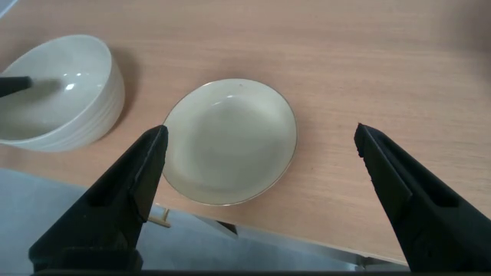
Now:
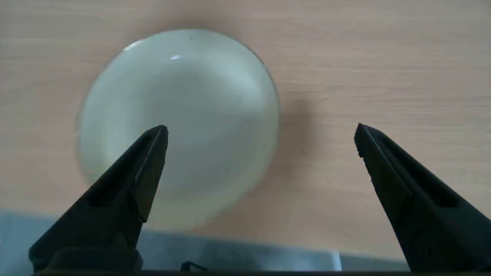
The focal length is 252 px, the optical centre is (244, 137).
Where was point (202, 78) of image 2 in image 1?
[244, 111]
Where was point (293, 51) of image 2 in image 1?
[312, 97]
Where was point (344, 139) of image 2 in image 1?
[347, 163]
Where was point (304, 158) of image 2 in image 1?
[314, 175]
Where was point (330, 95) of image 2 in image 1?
[337, 130]
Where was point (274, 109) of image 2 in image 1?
[294, 136]
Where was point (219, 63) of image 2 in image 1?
[257, 102]
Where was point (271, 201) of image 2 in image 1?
[286, 205]
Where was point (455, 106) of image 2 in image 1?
[436, 146]
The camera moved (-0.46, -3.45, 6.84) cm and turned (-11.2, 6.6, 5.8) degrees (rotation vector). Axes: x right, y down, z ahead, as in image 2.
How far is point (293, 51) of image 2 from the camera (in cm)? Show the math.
Match in image 1: (312, 97)
Lens distortion: small
Without the rotation = (312, 97) rotated by (11.2, -6.6, -5.8) degrees = (277, 40)
Disparity in x = 277 - 293 = -16 px
Pixels from centre = 277 - 244 = 33 px
Depth = (focal length · move right - pixels from centre · move ahead) / disparity = (252 · (-0.46) - 33 · 6.84) / (-16) = (-115.92 - 225.72) / (-16) = -341.64 / (-16) = 21.4 cm
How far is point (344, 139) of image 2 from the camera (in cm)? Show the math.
Match in image 1: (347, 163)
Lens distortion: small
Without the rotation = (347, 163) rotated by (11.2, -6.6, -5.8) degrees = (314, 105)
Disparity in y = 105 - 139 = -34 px
Pixels from centre = 105 - 137 = -32 px
Depth = (focal length · move down - pixels from centre · move ahead) / disparity = (252 · (-3.45) - (-32) · 6.84) / (-34) = (-869.4 - (-218.88)) / (-34) = -650.52 / (-34) = 19.1 cm
